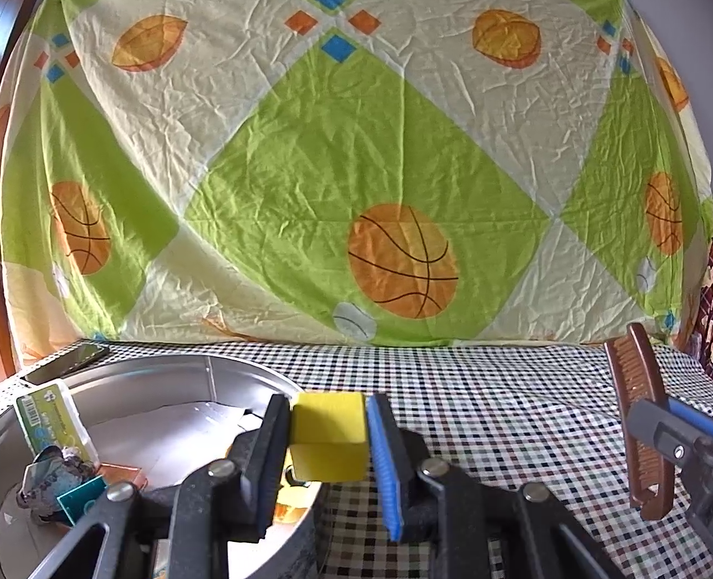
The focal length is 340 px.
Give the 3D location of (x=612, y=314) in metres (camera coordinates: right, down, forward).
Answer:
(0.457, 0.032, 0.476)

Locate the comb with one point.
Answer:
(630, 384)

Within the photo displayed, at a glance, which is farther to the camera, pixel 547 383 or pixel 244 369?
pixel 547 383

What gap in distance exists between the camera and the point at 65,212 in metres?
0.391

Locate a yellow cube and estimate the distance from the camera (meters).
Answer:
[329,444], 0.109 meters

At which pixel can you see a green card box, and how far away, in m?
(52,422), 0.160 m

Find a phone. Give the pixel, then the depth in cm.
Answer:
(66, 364), 35.7 cm

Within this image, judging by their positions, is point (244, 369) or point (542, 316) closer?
point (244, 369)

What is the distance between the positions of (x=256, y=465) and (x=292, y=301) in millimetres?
409

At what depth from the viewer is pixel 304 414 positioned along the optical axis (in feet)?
0.380

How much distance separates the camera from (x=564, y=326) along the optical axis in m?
0.485

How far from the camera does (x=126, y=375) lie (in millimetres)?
264

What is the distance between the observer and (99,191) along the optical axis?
0.404m

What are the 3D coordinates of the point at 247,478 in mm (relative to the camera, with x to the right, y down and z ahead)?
(-26, 45, 69)

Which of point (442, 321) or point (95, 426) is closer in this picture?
point (95, 426)

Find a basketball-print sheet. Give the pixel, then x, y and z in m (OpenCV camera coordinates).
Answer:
[338,161], at (-0.021, -0.166, 0.417)

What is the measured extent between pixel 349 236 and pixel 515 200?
0.245 m

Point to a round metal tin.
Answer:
(5,450)

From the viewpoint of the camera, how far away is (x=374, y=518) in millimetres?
188

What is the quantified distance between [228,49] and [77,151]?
293mm

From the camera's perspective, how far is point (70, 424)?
17.1 cm

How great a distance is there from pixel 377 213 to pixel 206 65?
1.090ft

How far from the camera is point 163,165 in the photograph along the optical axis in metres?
0.407
